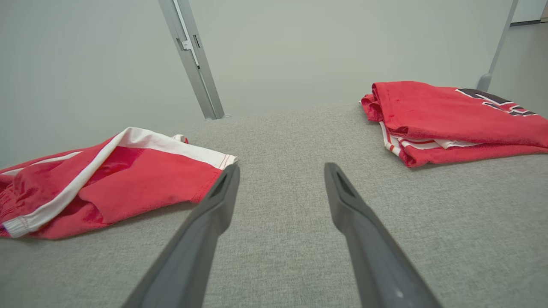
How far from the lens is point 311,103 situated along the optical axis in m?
0.740

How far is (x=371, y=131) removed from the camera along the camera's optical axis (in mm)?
292

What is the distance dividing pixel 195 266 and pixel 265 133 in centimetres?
28.2

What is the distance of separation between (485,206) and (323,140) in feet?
0.572

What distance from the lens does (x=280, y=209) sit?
0.207m

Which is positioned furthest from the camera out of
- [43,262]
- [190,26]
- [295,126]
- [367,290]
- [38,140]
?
[38,140]

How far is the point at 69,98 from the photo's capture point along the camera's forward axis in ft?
2.300

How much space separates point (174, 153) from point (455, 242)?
29.5cm

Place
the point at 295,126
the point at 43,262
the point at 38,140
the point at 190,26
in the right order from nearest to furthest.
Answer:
the point at 43,262
the point at 295,126
the point at 190,26
the point at 38,140

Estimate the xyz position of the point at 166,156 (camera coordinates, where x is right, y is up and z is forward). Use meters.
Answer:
(-0.127, -0.004, 0.253)

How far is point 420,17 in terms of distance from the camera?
0.598 m

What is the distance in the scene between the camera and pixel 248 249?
0.180 metres

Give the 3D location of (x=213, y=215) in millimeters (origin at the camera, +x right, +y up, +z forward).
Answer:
(-22, -23, 79)

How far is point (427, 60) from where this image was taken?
668 mm

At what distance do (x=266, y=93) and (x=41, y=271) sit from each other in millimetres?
649

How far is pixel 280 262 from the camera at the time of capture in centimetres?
16.8

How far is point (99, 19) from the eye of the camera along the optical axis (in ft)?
1.897

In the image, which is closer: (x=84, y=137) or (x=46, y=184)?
(x=46, y=184)

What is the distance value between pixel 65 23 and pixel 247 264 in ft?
2.779

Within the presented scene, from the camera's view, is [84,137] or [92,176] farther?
[84,137]

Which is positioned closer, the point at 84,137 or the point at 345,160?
the point at 345,160

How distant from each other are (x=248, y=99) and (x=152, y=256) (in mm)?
609

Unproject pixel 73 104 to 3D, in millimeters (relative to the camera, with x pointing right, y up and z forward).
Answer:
(-693, 170, 713)
